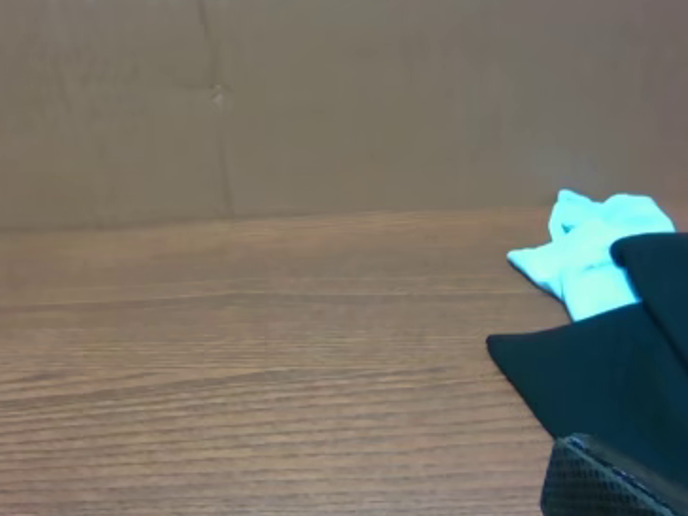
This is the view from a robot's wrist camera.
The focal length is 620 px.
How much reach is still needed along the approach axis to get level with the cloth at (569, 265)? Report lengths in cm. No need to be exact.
35 centimeters
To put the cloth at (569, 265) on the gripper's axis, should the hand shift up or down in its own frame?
down
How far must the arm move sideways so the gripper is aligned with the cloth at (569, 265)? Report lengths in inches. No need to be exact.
9 inches right
